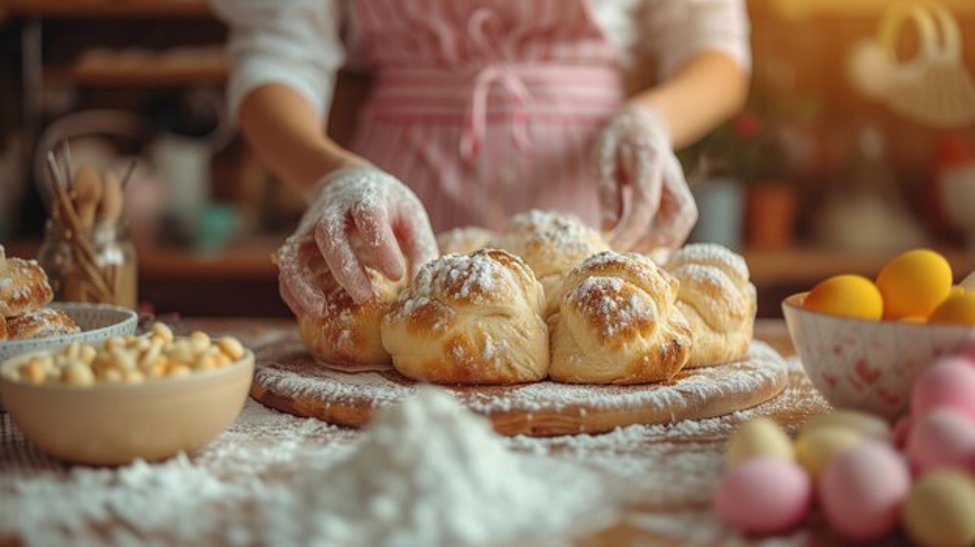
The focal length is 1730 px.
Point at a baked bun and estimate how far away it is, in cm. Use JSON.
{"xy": [469, 321], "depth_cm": 114.0}
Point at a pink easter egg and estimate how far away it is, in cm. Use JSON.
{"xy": [763, 496], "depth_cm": 90.7}
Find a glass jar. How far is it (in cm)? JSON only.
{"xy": [105, 268], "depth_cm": 130.3}
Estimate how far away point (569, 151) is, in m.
1.557
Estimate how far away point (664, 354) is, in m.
1.138
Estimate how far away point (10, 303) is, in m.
1.104
